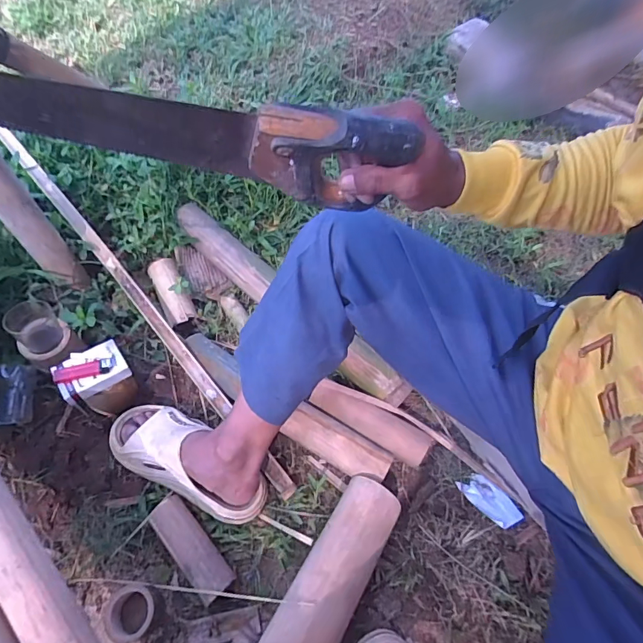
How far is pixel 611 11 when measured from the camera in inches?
60.71

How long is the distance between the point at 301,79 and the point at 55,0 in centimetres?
78.2

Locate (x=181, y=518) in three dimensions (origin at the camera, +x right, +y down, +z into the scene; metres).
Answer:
(-0.206, 0.291, 0.616)

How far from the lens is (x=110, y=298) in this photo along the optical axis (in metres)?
0.812

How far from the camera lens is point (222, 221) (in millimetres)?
922

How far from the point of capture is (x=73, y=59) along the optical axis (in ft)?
3.653

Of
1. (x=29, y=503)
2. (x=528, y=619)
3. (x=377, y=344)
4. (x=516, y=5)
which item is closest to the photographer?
(x=377, y=344)

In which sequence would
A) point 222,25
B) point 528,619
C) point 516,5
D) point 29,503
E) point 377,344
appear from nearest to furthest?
1. point 377,344
2. point 528,619
3. point 29,503
4. point 222,25
5. point 516,5

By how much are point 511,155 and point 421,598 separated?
0.613 m

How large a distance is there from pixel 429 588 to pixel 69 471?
0.600 metres

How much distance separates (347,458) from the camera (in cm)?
66.8

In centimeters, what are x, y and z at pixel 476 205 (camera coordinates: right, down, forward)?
(14.4, -10.8, 38.7)

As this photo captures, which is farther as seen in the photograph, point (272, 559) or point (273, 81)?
point (273, 81)

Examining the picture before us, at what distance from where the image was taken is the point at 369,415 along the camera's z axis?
713 mm

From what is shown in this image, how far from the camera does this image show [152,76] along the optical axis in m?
1.106

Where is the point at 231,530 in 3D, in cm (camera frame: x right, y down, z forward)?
(-13.7, 31.9, 63.8)

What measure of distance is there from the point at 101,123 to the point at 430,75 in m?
1.218

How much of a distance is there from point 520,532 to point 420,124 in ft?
2.126

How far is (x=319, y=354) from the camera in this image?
560 mm

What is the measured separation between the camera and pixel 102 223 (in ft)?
2.721

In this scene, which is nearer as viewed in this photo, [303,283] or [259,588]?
[303,283]

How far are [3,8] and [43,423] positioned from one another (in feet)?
4.091

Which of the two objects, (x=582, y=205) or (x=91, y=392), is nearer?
(x=582, y=205)
